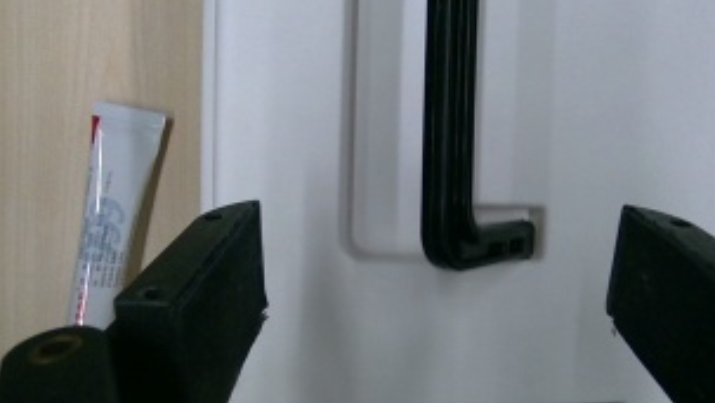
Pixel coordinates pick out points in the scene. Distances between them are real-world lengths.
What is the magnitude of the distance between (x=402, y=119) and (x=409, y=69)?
0.014 metres

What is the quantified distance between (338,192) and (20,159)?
20.6cm

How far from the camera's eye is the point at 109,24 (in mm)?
264

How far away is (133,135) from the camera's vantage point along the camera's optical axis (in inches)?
10.38

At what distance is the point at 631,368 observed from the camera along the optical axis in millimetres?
152

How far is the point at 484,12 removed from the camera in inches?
5.60

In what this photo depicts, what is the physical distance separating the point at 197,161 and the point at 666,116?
0.217 meters

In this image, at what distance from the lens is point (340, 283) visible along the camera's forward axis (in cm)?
14.0

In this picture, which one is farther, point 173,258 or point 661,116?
point 661,116

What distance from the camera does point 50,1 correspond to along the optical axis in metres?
0.260

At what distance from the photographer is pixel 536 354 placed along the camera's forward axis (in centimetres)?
14.8

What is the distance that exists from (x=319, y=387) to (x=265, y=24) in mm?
98

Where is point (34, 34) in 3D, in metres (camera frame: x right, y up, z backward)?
(-0.160, 0.083, -0.260)

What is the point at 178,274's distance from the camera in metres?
0.074

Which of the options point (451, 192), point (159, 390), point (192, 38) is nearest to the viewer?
point (159, 390)

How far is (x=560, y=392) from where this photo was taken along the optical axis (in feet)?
0.491

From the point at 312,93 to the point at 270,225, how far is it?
3.7cm

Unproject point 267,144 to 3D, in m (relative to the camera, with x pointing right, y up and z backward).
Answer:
(-0.023, 0.015, -0.136)

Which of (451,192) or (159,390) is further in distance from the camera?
(451,192)

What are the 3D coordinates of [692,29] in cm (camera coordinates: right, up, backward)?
(10.0, 5.1, -14.6)

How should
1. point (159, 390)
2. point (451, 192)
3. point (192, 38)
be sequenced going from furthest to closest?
1. point (192, 38)
2. point (451, 192)
3. point (159, 390)

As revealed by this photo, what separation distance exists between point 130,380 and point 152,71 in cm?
23.0
